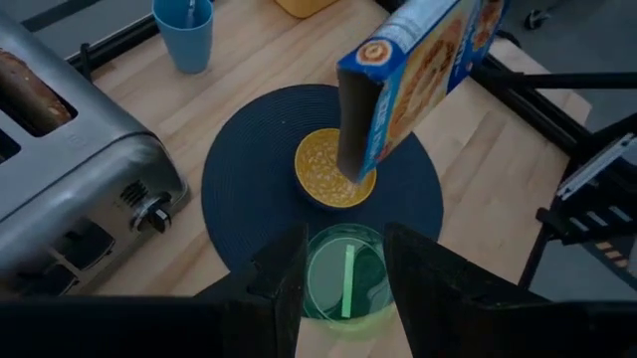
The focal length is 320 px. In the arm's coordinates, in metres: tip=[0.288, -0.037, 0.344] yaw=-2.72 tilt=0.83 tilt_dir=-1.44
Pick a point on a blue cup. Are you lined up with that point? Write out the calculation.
Blue cup: at (189, 40)
Spot straight below the gripper: (247, 307)
Gap right in the image ≈ -0.121 m
Gap up in the image ≈ 0.339 m
Image right, in the arm's axes = (cos(yaw), sin(yaw)) = (cos(-2.72), sin(-2.72)) = (-0.912, -0.409)
Image up, in the arm's axes = (-sin(yaw), cos(yaw)) = (0.409, -0.912)
Move = gap right · image right + gap up · image up = -0.121 · (-0.912, -0.409) + 0.339 · (0.409, -0.912) = (0.249, -0.260) m
New position = tip + move = (0.288, -0.037) + (0.249, -0.260) = (0.537, -0.297) m
Distance to move = √(0.249² + (-0.260)²) = 0.360 m
Lined up (within 0.02 m)? 0.360 ≥ 0.02, so no
